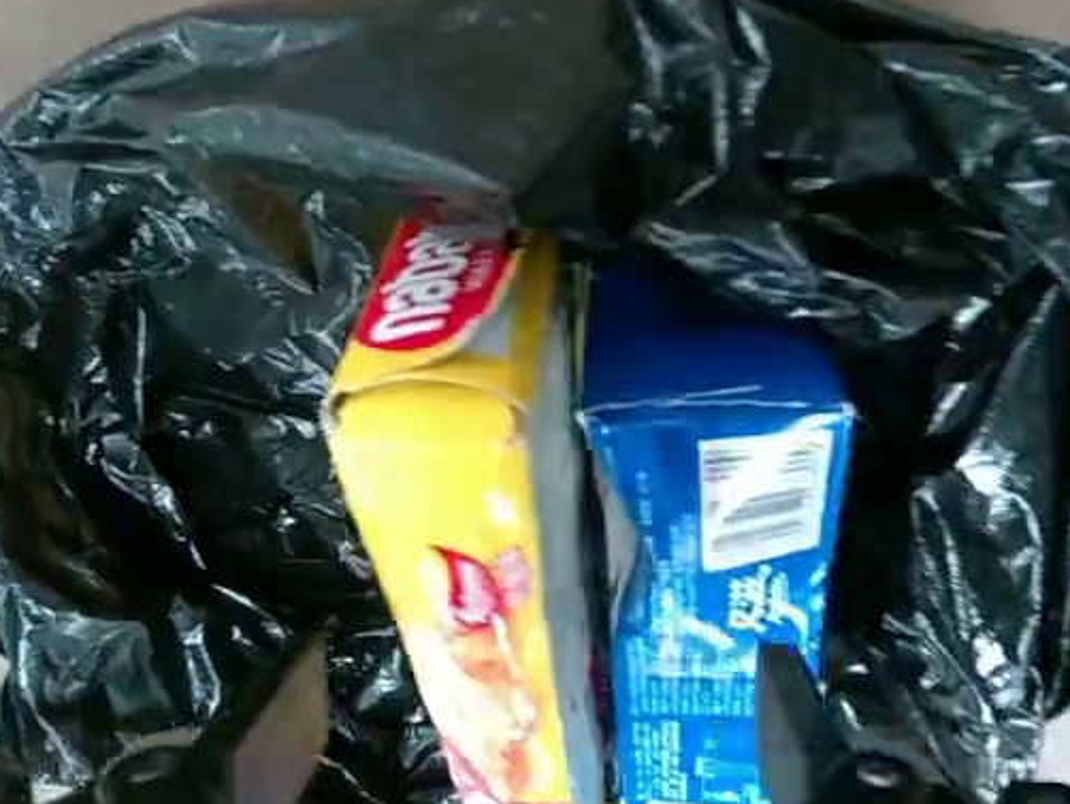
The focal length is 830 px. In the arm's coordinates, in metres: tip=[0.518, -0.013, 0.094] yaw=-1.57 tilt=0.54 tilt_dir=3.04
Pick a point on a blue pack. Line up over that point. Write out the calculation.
Blue pack: pixel (725, 553)
Spot straight below the gripper: (546, 647)
Offset right in the image ≈ 0.036 m
Offset up in the image ≈ -0.002 m
Image right, in the arm's axes = (cos(yaw), sin(yaw)) = (cos(-1.57), sin(-1.57)) = (0.001, -1.000)
Image up, in the arm's axes = (-sin(yaw), cos(yaw)) = (1.000, 0.001)
Move = offset right × image right + offset up × image up = 0.036 × (0.001, -1.000) + (-0.002) × (1.000, 0.001) = (-0.002, -0.036) m
New position = tip + move = (0.518, -0.013) + (-0.002, -0.036) = (0.516, -0.049) m
Length of the move = √((-0.002)² + (-0.036)²) = 0.036 m
Lined up already (within 0.02 m)? 0.036 ≥ 0.02, so no
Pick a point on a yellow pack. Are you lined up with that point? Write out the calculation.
Yellow pack: pixel (459, 596)
Spot straight below the gripper: (546, 647)
Offset right in the image ≈ -0.014 m
Offset up in the image ≈ 0.018 m
Image right, in the arm's axes = (cos(yaw), sin(yaw)) = (cos(-1.57), sin(-1.57)) = (0.001, -1.000)
Image up, in the arm's axes = (-sin(yaw), cos(yaw)) = (1.000, 0.001)
Move = offset right × image right + offset up × image up = -0.014 × (0.001, -1.000) + 0.018 × (1.000, 0.001) = (0.018, 0.014) m
New position = tip + move = (0.518, -0.013) + (0.018, 0.014) = (0.536, 0.001) m
Length of the move = √(0.018² + 0.014²) = 0.023 m
Lined up (within 0.02 m)? 0.023 ≥ 0.02, so no
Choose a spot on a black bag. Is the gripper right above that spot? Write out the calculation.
Black bag: pixel (968, 233)
Spot straight below the gripper: (546, 647)
Offset right in the image ≈ 0.077 m
Offset up in the image ≈ 0.063 m
Image right, in the arm's axes = (cos(yaw), sin(yaw)) = (cos(-1.57), sin(-1.57)) = (0.001, -1.000)
Image up, in the arm's axes = (-sin(yaw), cos(yaw)) = (1.000, 0.001)
Move = offset right × image right + offset up × image up = 0.077 × (0.001, -1.000) + 0.063 × (1.000, 0.001) = (0.063, -0.077) m
New position = tip + move = (0.518, -0.013) + (0.063, -0.077) = (0.581, -0.090) m
Length of the move = √(0.063² + (-0.077)²) = 0.099 m
Lined up (within 0.02 m)? 0.099 ≥ 0.02, so no
